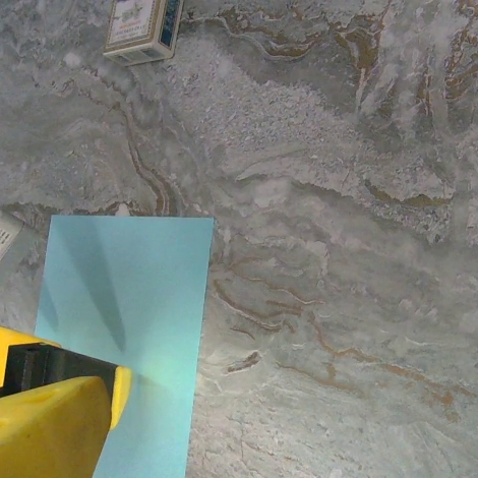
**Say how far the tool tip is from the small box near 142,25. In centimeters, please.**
27.7

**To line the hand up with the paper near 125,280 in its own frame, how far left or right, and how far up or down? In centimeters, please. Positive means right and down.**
-12.2, 6.9

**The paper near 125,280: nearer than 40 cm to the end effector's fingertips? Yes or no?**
yes

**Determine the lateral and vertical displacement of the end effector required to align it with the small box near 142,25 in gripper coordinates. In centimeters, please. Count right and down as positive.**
-10.7, -9.2

